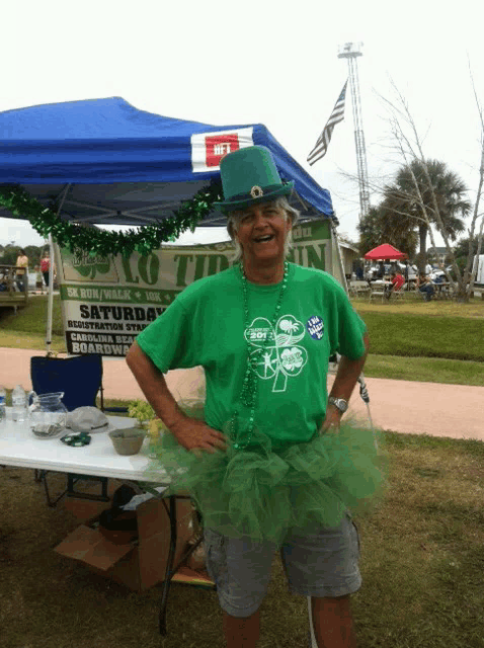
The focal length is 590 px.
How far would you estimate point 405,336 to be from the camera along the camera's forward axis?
12750 millimetres

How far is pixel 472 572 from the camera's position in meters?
3.39

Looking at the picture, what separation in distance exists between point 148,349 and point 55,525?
8.34 feet

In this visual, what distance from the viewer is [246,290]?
6.34 feet

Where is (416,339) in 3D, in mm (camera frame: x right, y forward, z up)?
(3682, 12445, -331)

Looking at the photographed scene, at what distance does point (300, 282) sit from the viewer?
197 centimetres

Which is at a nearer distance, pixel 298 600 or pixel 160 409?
pixel 160 409

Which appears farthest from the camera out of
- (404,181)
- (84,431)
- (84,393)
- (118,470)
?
(404,181)

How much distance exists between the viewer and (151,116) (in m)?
4.09

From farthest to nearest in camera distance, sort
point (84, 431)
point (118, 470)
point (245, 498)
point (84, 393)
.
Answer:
point (84, 393) → point (84, 431) → point (118, 470) → point (245, 498)

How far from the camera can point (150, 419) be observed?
3246 millimetres

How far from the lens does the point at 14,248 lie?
58781mm

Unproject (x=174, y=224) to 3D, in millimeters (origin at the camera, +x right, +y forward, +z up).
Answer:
(-461, 4039, 682)

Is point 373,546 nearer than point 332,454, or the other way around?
point 332,454

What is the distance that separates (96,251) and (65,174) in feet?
3.31

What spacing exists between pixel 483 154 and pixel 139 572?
21.3m

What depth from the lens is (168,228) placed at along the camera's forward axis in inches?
161

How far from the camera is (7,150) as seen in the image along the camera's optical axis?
3566 mm

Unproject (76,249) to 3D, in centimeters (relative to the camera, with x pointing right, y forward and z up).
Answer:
(-147, 523, 66)

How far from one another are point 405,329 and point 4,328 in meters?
10.2

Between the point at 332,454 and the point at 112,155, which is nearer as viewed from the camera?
the point at 332,454

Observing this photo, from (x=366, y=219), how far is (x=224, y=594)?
49.9 metres

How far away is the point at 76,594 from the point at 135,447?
95 centimetres
